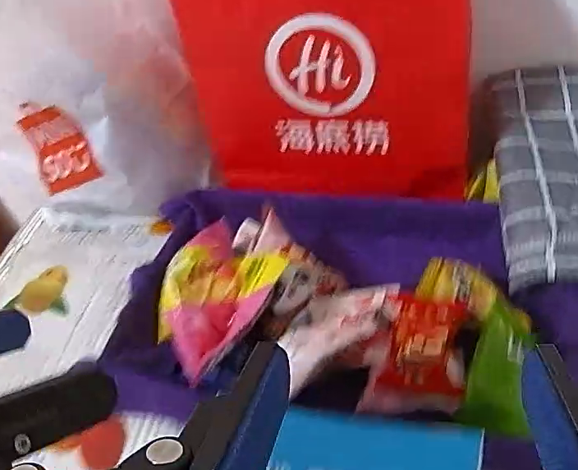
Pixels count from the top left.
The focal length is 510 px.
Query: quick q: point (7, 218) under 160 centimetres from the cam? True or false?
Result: True
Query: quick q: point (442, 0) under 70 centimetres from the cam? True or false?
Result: True
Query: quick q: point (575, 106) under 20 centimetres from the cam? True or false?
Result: False
